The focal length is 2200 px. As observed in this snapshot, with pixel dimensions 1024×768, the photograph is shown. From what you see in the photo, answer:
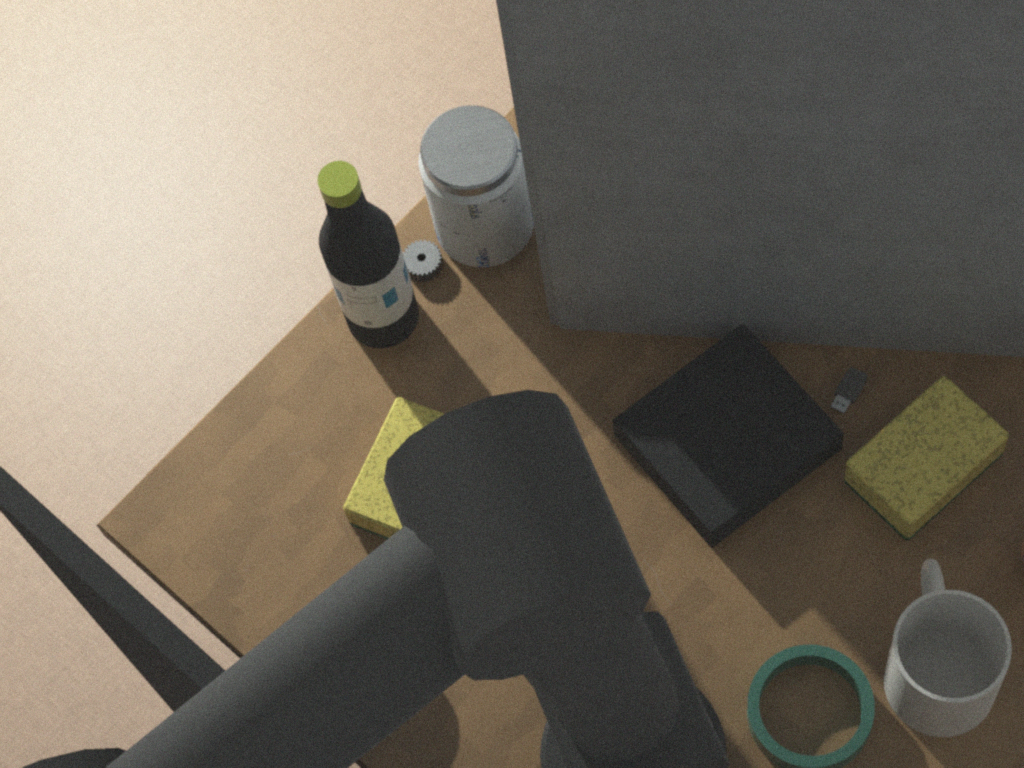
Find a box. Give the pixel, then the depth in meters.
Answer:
[727,435], 1.698 meters

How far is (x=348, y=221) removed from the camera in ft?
5.327

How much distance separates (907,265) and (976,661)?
0.987ft

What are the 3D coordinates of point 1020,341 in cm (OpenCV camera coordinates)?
(39.7, -3.3, 171.6)

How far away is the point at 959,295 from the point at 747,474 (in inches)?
8.24

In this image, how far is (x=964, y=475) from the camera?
166.4cm

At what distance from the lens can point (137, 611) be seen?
1.525m

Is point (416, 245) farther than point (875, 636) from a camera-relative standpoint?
Yes

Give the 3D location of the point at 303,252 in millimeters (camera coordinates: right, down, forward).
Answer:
(-239, -151, 2519)

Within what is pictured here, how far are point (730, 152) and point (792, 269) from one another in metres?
0.178

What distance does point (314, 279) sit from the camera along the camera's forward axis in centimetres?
250.4

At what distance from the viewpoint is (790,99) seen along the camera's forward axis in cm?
142.3

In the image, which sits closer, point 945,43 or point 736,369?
point 945,43

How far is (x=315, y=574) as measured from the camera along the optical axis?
67.71 inches

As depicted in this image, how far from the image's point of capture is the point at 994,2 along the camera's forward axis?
1.298 m

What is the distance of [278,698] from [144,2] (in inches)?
67.65

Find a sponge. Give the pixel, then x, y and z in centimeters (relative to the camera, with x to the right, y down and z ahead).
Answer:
(925, 457), at (31.5, 5.6, 167.2)

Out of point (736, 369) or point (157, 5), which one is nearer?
point (736, 369)

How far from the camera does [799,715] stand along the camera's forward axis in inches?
64.60
